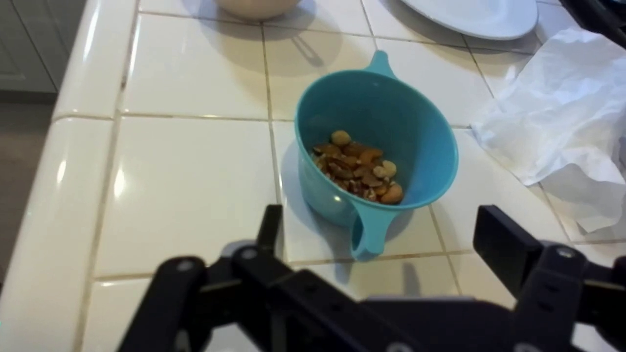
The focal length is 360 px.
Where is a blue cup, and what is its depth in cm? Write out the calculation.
Pixel: (426, 141)
Edges: (308, 205), (423, 95)
Span in pixels = √((423 − 308)² + (205 − 95)²) = 159 px
Physical span ≈ 10.0 cm
Depth = focal length × physical span / span in pixels = 360 × 10.0 / 159 = 22.6 cm
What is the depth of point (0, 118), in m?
1.208
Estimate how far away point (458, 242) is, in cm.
25.0
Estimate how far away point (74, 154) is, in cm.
21.8
